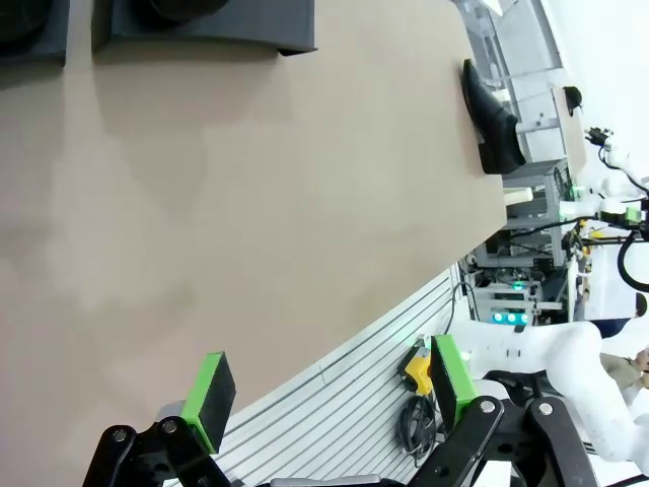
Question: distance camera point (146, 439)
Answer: 0.093 metres

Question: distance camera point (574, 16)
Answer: 2.370 metres

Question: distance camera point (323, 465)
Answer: 0.619 metres

